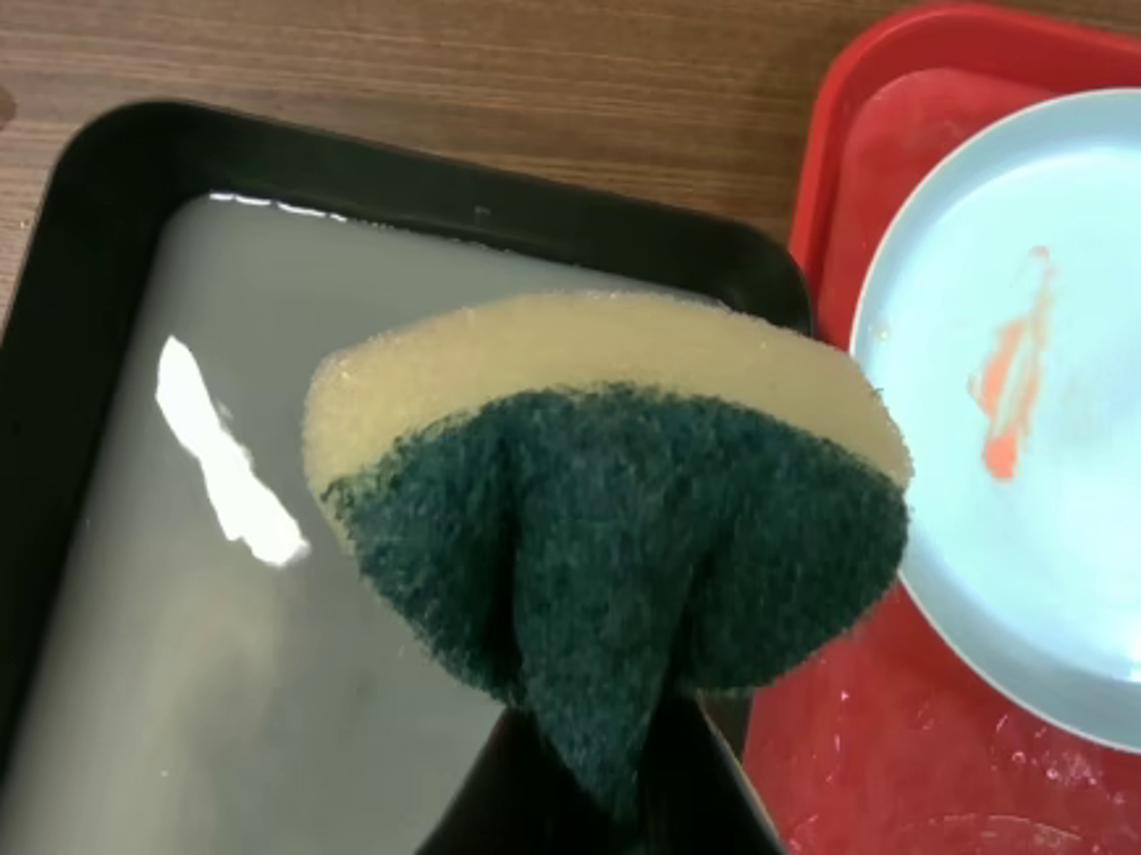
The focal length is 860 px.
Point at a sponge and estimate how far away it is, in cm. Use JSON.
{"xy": [612, 465], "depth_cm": 7.0}
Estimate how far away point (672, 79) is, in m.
0.261
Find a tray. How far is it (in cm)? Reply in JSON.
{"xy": [914, 775], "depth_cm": 23.5}
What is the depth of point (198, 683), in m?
0.225
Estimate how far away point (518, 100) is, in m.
0.257
